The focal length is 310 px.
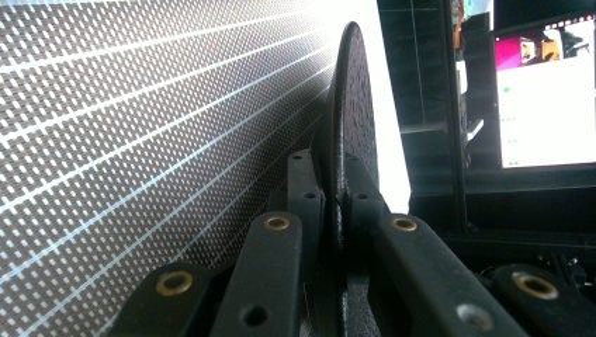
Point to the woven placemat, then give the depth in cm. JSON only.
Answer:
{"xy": [141, 106], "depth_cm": 9.3}

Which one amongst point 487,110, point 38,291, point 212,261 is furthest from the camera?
point 487,110

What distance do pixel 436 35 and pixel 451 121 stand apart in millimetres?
725

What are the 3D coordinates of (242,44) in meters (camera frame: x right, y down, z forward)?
(-0.025, -0.056, 0.137)

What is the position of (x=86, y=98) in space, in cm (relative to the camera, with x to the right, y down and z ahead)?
(-5.5, -1.8, 7.9)

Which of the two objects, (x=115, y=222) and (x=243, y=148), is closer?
(x=115, y=222)

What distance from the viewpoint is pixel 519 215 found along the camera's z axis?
4.328 feet

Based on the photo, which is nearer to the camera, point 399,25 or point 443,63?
point 443,63

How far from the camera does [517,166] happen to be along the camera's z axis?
1447 millimetres

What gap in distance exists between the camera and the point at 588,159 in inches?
52.41

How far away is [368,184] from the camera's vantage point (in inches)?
3.44

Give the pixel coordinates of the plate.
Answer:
(347, 106)

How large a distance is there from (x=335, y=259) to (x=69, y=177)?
2.80 inches

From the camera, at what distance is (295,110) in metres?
0.176

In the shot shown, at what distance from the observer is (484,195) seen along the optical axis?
1.335 metres

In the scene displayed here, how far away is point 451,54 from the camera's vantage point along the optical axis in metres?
1.028

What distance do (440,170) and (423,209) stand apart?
0.327m

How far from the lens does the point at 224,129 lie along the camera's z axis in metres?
0.124

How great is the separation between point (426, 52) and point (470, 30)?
0.827ft
